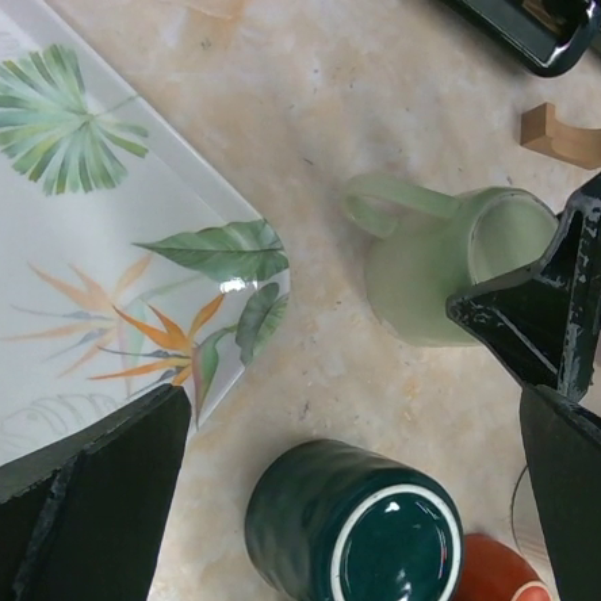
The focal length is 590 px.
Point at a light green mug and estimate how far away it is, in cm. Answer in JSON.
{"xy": [455, 240], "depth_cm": 29.1}
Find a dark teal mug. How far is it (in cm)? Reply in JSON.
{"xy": [352, 527], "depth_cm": 25.3}
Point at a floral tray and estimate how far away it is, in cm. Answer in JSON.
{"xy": [29, 267], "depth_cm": 26.9}
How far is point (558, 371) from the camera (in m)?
0.231
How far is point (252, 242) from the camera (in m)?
0.320
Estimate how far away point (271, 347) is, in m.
0.329
